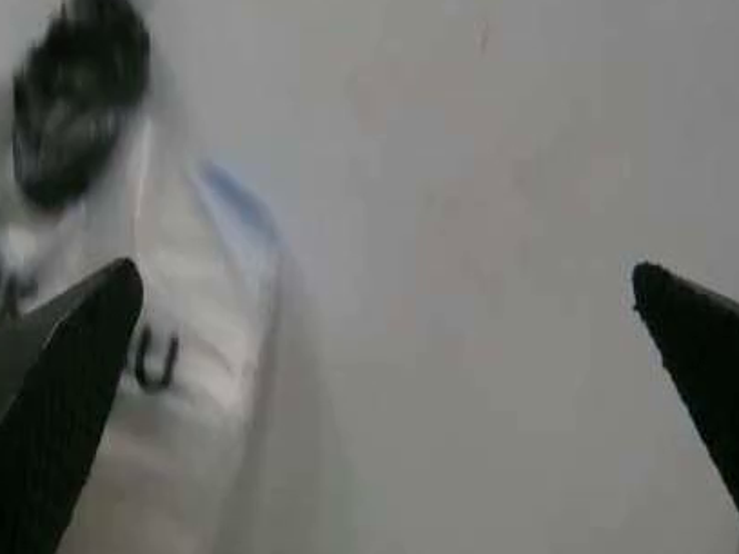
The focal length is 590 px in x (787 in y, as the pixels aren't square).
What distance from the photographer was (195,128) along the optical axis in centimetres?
42.5

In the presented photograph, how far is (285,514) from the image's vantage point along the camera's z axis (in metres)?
0.416

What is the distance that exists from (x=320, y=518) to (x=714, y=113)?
0.354 meters

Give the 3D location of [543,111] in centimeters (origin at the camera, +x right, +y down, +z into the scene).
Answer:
(12.4, -8.9, 43.5)

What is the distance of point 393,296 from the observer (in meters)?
0.426

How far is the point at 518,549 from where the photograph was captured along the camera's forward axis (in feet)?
1.385

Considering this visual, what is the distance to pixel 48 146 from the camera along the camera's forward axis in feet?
1.238

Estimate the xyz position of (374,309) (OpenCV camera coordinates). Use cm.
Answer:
(0.3, 1.7, 42.5)

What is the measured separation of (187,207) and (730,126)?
385 mm

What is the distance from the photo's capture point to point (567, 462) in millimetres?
426

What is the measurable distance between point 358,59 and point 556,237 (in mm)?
171

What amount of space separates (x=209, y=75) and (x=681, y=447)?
0.391m

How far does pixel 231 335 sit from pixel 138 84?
0.155m

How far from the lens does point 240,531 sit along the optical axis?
0.414 meters

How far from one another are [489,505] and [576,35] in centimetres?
26.0

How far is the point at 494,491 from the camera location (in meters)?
0.423

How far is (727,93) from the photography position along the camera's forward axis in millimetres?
440

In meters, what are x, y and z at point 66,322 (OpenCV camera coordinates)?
(-0.047, 0.005, 0.089)
